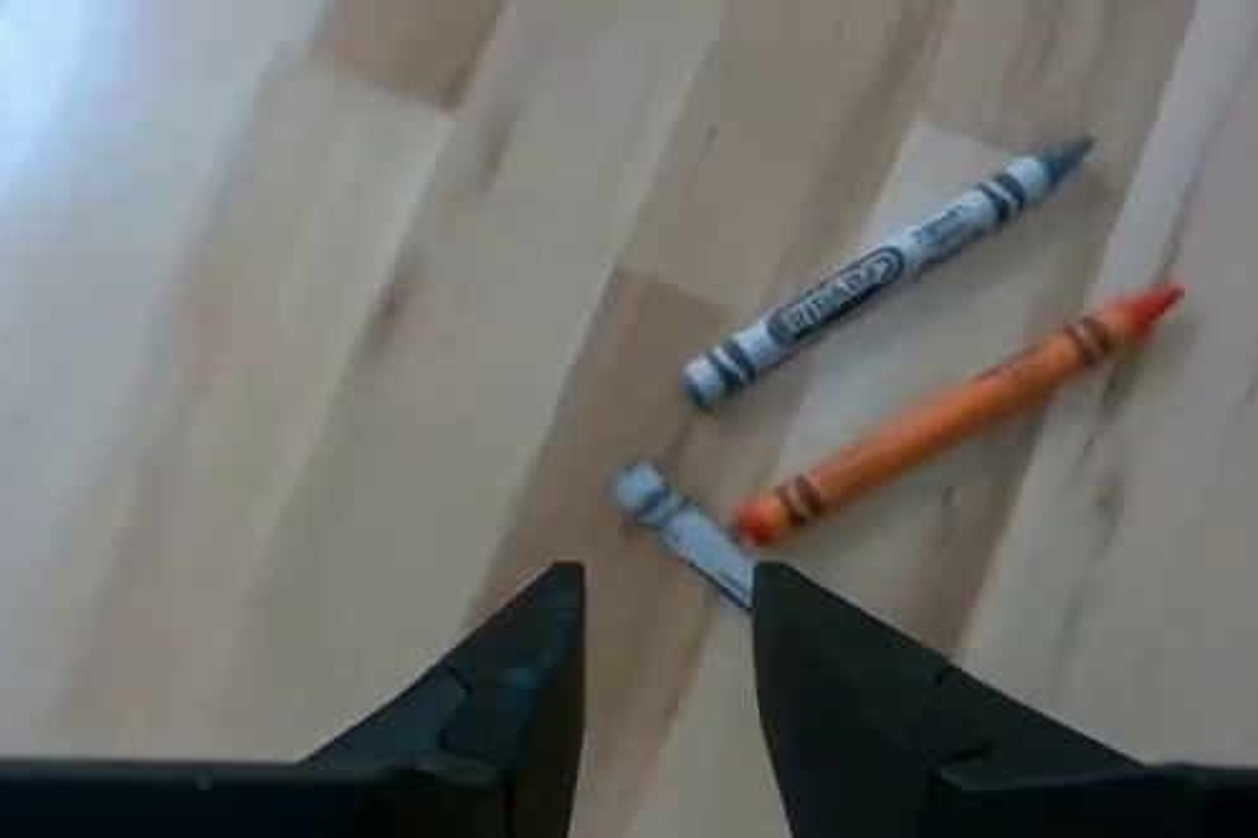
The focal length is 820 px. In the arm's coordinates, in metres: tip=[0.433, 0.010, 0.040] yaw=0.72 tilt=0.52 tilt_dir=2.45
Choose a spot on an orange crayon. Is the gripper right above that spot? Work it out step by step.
Orange crayon: pixel (958, 413)
Spot straight below the gripper: (680, 605)
Gap right in the image ~ 0.052 m
Gap up in the image ~ 0.035 m
Image right, in the arm's axes = (cos(yaw), sin(yaw)) = (cos(0.72), sin(0.72)) = (0.752, 0.659)
Image up, in the arm's axes = (-sin(yaw), cos(yaw)) = (-0.659, 0.752)
Move = gap right * image right + gap up * image up = 0.052 * (0.752, 0.659) + 0.035 * (-0.659, 0.752) = (0.016, 0.061) m
Target = tip + move = (0.433, 0.010) + (0.016, 0.061) = (0.449, 0.071) m
Length of the move = sqrt(0.016**2 + 0.061**2) = 0.063 m
Lined up (within 0.02 m)? 0.063 >= 0.02, so no
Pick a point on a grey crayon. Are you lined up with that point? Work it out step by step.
Grey crayon: pixel (679, 527)
Spot straight below the gripper: (680, 605)
Gap right in the image ~ 0.000 m
Gap up in the image ~ 0.013 m
Image right, in the arm's axes = (cos(yaw), sin(yaw)) = (cos(0.72), sin(0.72)) = (0.752, 0.659)
Image up, in the arm's axes = (-sin(yaw), cos(yaw)) = (-0.659, 0.752)
Move = gap right * image right + gap up * image up = 0.000 * (0.752, 0.659) + 0.013 * (-0.659, 0.752) = (-0.009, 0.010) m
Target = tip + move = (0.433, 0.010) + (-0.009, 0.010) = (0.424, 0.020) m
Length of the move = sqrt((-0.009)**2 + 0.010**2) = 0.013 m
Lined up (within 0.02 m)? 0.013 < 0.02, so yes
